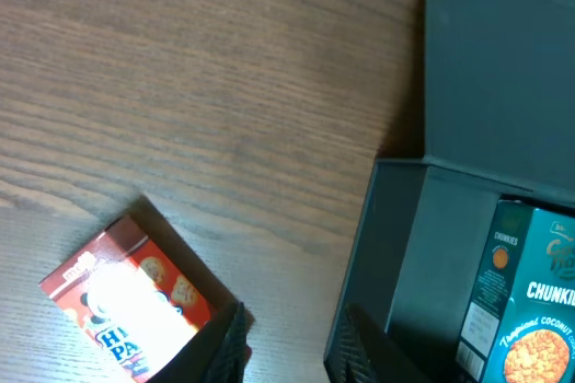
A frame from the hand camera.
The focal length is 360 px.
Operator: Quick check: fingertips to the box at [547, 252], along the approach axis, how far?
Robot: 15.3 cm
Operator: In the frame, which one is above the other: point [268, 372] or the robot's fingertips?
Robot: the robot's fingertips
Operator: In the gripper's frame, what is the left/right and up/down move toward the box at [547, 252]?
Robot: right by 19.7 cm, down by 8.7 cm
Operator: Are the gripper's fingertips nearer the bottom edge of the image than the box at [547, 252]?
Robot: yes
